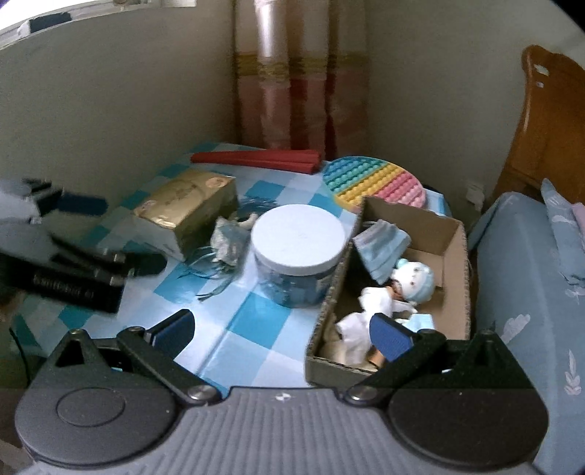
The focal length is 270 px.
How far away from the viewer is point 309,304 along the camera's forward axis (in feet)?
0.954

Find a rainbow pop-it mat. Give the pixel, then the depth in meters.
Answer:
(376, 183), 0.462 meters

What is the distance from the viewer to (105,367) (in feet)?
0.204

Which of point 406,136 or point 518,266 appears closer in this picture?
point 518,266

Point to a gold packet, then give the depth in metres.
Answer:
(187, 208), 0.324 metres

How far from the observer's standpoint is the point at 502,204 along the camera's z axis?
29.14 inches

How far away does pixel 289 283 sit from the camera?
0.873 feet

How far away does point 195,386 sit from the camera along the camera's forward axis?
0.210 ft

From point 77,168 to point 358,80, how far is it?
34.96 inches

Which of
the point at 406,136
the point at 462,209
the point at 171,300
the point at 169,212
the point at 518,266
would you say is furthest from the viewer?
the point at 462,209

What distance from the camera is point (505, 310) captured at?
0.550 meters

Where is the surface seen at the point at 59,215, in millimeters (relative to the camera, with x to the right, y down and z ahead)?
(-362, -56, 324)

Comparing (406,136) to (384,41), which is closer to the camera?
(384,41)

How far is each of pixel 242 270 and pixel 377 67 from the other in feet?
3.280

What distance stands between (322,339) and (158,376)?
17.2 cm

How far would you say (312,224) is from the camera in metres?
0.286

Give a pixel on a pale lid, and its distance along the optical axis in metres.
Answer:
(297,234), 0.275 metres

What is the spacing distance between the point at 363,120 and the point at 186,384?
3.716 feet

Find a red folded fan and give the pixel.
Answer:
(256, 158)

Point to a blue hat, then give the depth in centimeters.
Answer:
(425, 285), 25.8 centimeters

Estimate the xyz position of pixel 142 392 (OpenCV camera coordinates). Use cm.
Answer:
(-3.6, 3.6, 5.6)

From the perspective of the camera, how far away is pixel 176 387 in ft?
0.205
